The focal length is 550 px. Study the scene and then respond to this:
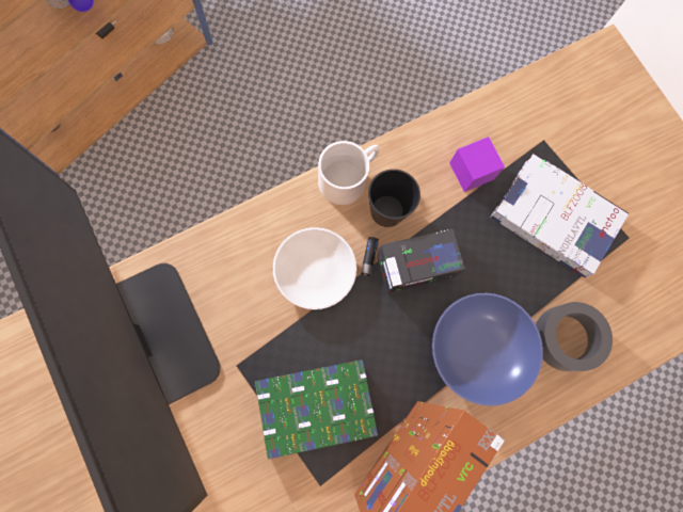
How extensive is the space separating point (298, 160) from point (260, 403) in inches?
36.53

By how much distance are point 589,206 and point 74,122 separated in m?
1.42

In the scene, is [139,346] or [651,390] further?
[651,390]

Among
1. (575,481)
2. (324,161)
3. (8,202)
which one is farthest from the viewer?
(575,481)

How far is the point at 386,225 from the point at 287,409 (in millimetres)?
346

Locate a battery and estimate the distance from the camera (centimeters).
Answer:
(369, 256), 93.4 centimeters

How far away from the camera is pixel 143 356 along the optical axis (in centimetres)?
80.0

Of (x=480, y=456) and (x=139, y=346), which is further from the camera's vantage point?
(x=139, y=346)

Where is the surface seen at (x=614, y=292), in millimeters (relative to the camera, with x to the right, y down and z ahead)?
(476, 64, 958)

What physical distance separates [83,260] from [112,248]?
0.86m

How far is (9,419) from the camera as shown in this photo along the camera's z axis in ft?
2.85

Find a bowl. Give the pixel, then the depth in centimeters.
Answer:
(487, 349), 92.1 centimeters

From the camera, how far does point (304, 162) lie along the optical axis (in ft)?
5.35

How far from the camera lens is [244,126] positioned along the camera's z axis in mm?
1647

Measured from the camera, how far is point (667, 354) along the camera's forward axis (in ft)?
3.08

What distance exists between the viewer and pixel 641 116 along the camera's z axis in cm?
103.8

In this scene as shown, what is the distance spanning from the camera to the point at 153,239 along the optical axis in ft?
5.11

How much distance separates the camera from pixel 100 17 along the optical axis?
4.310 feet

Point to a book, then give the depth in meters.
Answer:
[315, 409], 0.860 meters

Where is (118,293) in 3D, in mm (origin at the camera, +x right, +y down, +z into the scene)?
(-337, 57, 832)

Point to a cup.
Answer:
(393, 196)
